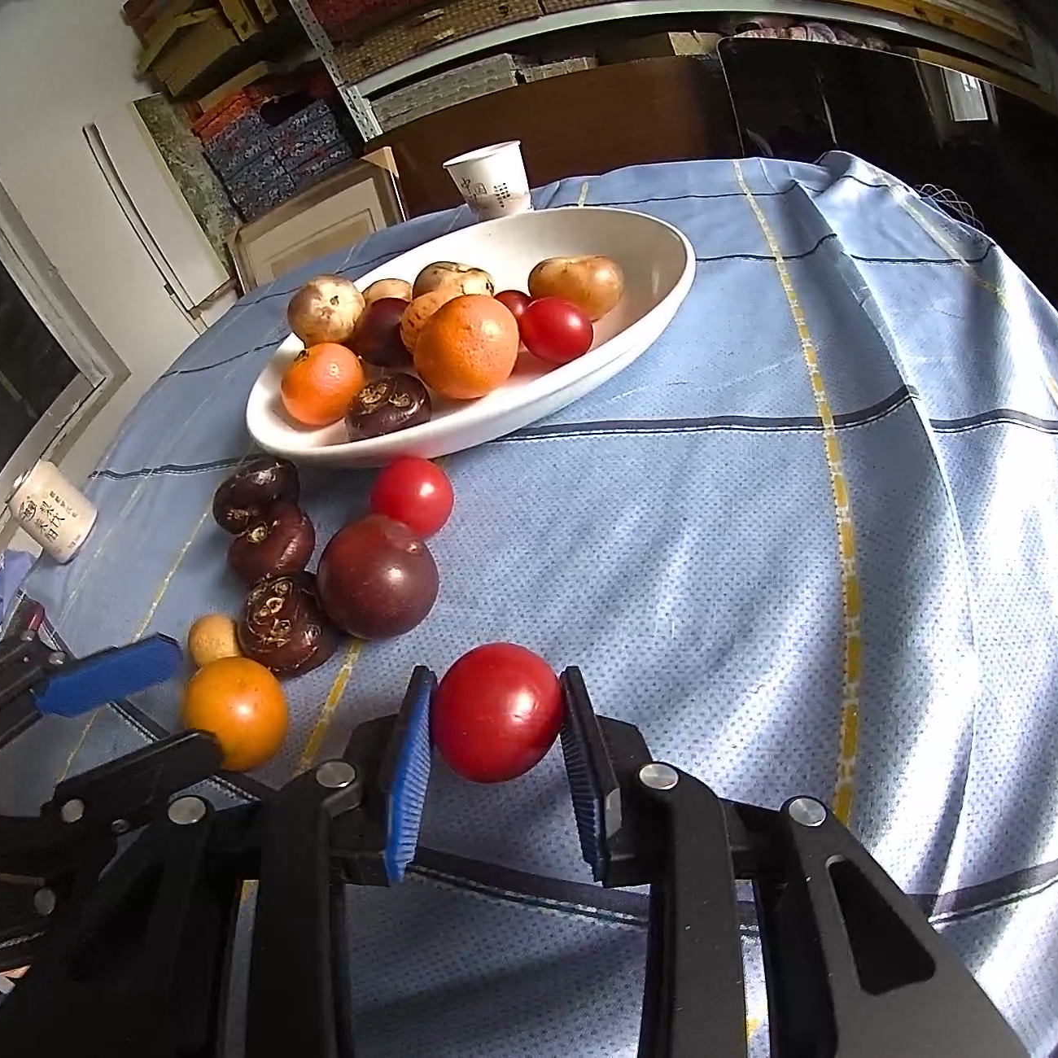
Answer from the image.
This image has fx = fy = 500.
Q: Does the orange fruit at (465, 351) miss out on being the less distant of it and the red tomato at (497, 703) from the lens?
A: yes
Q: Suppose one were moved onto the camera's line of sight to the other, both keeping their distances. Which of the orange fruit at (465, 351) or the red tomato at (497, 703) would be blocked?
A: the orange fruit
